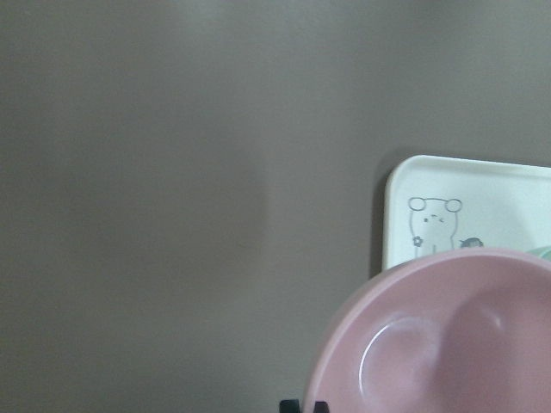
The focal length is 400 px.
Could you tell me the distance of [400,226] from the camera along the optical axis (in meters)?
0.346

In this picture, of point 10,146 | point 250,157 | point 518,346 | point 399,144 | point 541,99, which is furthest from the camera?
point 541,99

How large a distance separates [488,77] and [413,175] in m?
0.134

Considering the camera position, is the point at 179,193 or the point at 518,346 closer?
the point at 518,346

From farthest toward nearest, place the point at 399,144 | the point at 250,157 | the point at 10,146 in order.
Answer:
the point at 399,144
the point at 250,157
the point at 10,146

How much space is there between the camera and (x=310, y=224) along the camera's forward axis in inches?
12.44

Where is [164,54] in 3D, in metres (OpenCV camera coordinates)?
(-0.077, -0.108, 0.279)

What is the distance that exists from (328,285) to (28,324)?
20.8 centimetres

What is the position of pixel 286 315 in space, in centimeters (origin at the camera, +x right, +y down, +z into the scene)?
(0.8, 8.2, 30.7)

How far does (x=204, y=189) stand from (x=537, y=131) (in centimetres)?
35.0

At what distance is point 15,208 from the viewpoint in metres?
0.245

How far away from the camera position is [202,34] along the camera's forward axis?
0.289 metres

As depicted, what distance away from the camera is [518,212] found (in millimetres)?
397

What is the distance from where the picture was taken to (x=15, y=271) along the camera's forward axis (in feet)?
0.802

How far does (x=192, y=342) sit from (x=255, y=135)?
0.515 ft

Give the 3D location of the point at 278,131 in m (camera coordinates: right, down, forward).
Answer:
(0.002, -0.060, 0.308)

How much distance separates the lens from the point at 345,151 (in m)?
0.329

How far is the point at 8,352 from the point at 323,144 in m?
0.257

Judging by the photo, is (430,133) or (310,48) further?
(430,133)

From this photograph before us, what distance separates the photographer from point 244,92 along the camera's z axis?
0.299 meters

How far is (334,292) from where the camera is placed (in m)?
0.322

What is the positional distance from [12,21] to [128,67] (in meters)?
0.072

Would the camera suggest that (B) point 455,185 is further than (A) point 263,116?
Yes
